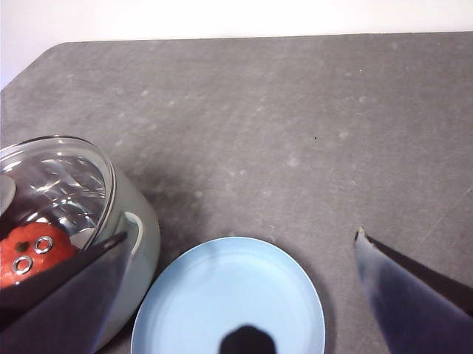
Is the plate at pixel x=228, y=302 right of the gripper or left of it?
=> left
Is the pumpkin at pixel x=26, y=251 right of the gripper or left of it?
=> left
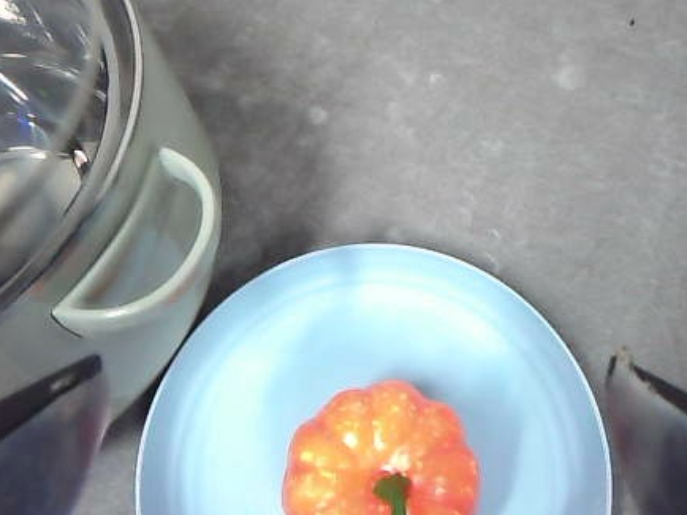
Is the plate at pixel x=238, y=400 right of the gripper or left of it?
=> left
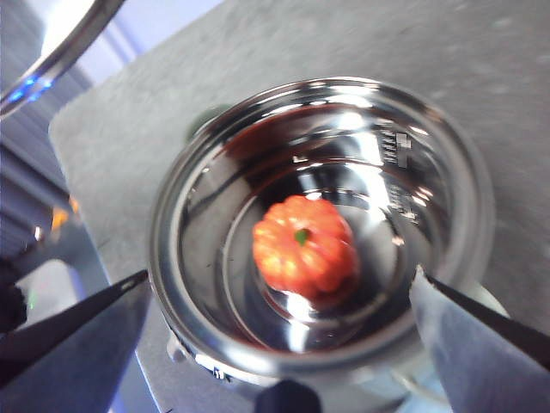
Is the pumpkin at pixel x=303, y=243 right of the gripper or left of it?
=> right
